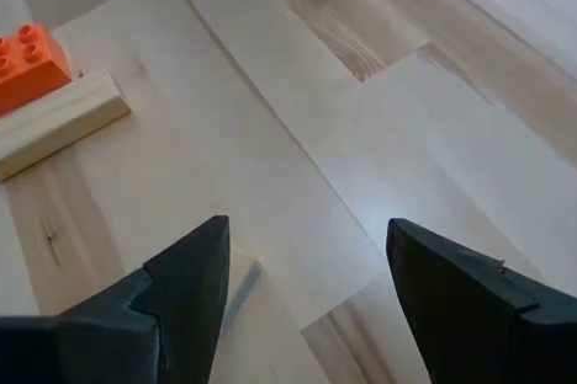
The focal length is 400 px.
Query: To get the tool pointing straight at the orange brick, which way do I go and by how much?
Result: Jog 6.0 inches left and 1.1 inches up.
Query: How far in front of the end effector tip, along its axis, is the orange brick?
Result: Something like 4.4 inches.
